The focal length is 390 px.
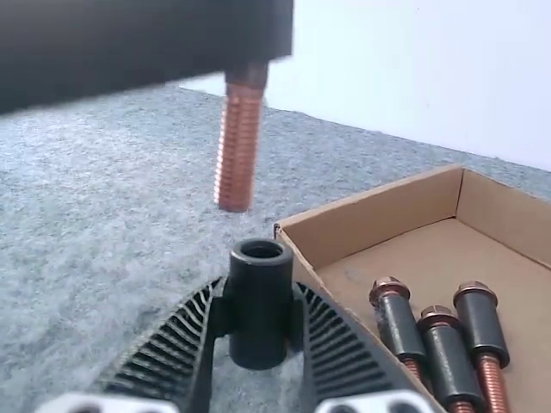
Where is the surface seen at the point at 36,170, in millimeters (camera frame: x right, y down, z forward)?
(-214, -32, 338)

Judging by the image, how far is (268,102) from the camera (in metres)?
0.508

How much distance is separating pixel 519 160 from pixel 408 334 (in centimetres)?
27.6

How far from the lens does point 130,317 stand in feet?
0.672

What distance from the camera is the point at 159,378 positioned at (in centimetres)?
8.5

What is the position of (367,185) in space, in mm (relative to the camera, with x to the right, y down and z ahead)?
(71, -18, 330)

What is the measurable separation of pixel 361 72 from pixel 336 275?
0.891 ft

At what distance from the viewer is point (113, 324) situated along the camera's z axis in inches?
7.88

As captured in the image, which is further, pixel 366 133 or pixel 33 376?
pixel 366 133

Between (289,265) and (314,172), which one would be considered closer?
(289,265)

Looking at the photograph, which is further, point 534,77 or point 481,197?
point 534,77

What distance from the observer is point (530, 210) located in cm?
23.6

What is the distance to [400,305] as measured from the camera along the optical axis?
19.2 centimetres

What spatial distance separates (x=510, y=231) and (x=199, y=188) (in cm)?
22.7

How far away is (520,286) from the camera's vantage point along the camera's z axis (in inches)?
8.78

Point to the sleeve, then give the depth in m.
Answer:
(258, 304), 0.117 m

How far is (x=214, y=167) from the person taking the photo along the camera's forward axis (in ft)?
1.165

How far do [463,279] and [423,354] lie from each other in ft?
0.257
